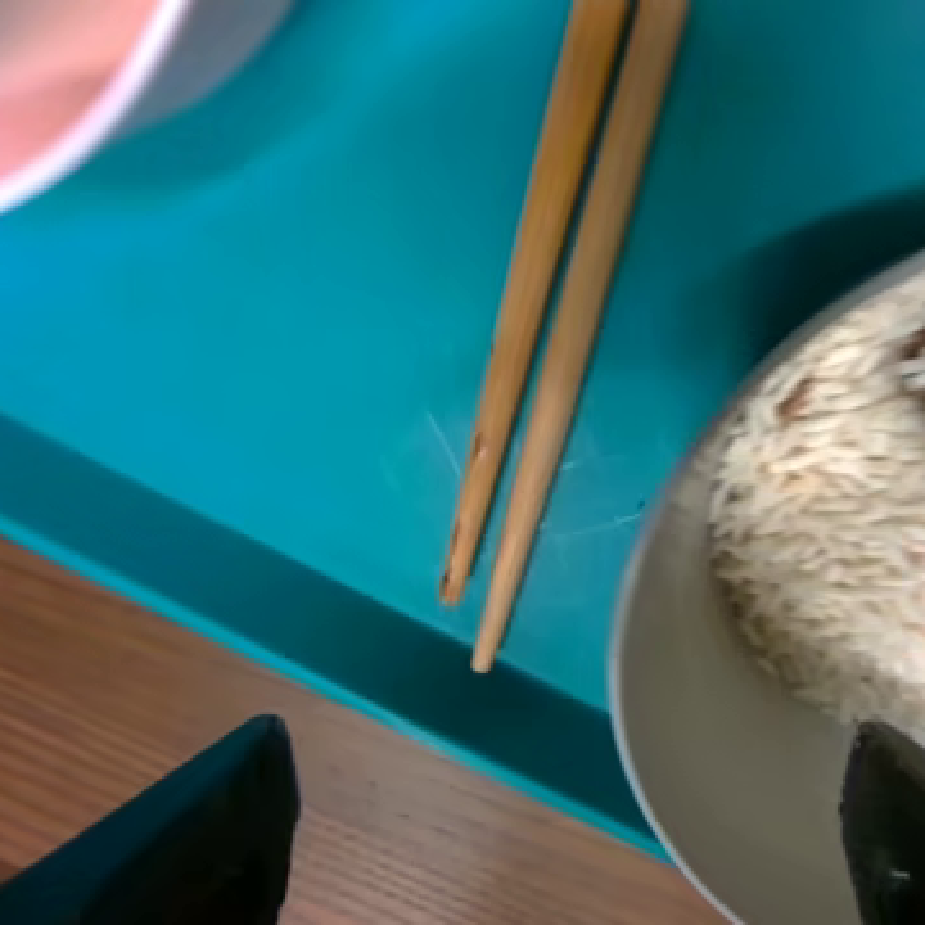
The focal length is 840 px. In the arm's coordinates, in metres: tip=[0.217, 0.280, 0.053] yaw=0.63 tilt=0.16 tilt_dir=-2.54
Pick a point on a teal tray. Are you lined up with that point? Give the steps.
Teal tray: at (152, 368)
Going straight down, the gripper lands at: (619, 520)
Offset right in the image ≈ -0.086 m
Offset up in the image ≈ 0.023 m
Image right, in the arm's axes = (cos(yaw), sin(yaw)) = (cos(0.63), sin(0.63)) = (0.808, 0.589)
Image up, in the arm's axes = (-sin(yaw), cos(yaw)) = (-0.589, 0.808)
Move = offset right × image right + offset up × image up = -0.086 × (0.808, 0.589) + 0.023 × (-0.589, 0.808) = (-0.083, -0.032) m
New position = tip + move = (0.217, 0.280) + (-0.083, -0.032) = (0.134, 0.248) m
Length of the move = √((-0.083)² + (-0.032)²) = 0.089 m
Lined up (within 0.02 m)? 0.089 ≥ 0.02, so no
